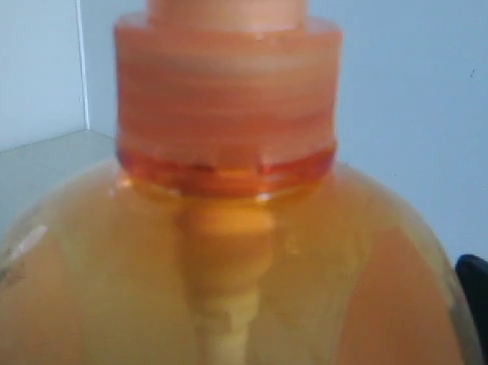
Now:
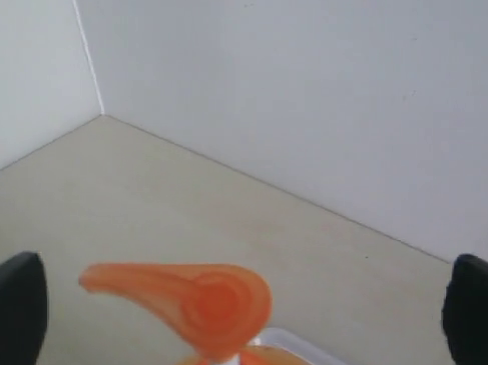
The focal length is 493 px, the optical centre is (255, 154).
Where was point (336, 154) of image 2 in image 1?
[376, 154]
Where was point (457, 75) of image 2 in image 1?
out of view
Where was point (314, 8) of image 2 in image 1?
out of view
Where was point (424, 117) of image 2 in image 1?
out of view
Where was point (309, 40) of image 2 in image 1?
out of view
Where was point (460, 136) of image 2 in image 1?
out of view
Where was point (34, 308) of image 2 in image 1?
on the gripper
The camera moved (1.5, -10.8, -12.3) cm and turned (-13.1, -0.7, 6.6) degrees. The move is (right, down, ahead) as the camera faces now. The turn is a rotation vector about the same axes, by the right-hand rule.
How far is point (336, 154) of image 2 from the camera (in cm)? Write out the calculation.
Same point in image 1: (376, 154)
Lens distortion: small
With the camera's turn undone = (376, 154) rotated by (13.1, 0.7, -6.6) degrees = (379, 24)
Parallax in y = 24 - 154 = -130 px
Pixels from centre = 24 - 154 = -130 px
Depth = (focal length * move down - pixels from centre * move ahead) / parallax = (493 * (-10.8) - (-130) * (-12.3)) / (-130) = (-5324.4 - 1599) / (-130) = -6923.4 / (-130) = 53.3 cm
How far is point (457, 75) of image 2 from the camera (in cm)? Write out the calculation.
Same point in image 1: out of view, so can't triangulate
Depth ~ 40.8 cm
